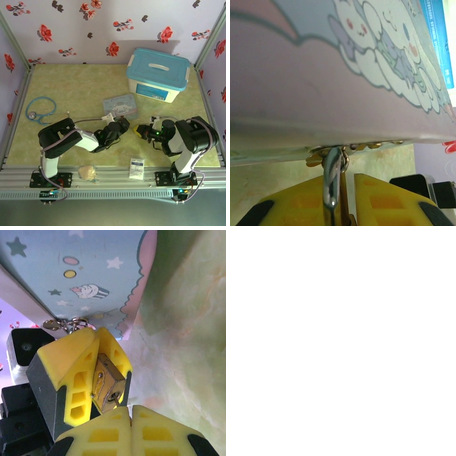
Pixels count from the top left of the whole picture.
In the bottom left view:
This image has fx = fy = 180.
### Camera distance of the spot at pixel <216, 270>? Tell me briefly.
Around 86 mm.

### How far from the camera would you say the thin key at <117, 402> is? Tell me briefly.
The depth is 118 mm.

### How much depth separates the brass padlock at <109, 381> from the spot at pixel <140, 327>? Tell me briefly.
It's 106 mm deeper.

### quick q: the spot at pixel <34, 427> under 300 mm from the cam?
Yes.

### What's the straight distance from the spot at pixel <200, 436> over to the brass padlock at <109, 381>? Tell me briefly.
About 58 mm, straight-line.

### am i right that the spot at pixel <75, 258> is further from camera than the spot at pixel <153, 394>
No.

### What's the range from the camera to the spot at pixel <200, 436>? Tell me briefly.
Somewhere near 60 mm.

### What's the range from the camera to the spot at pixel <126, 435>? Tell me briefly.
Its depth is about 64 mm.

